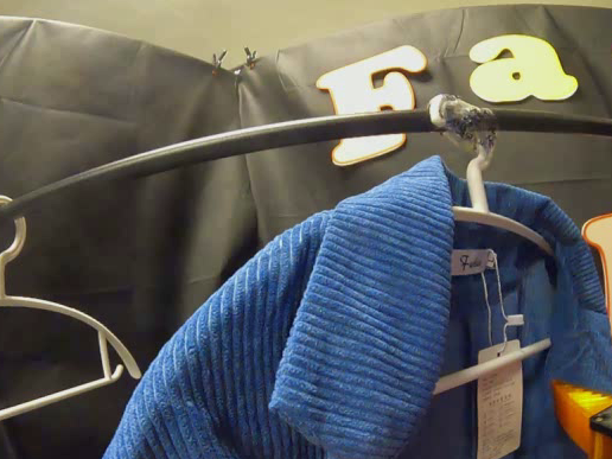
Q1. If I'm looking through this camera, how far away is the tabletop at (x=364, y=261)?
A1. tabletop not visible

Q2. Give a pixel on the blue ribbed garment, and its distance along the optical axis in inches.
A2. (x=252, y=400), 4 in

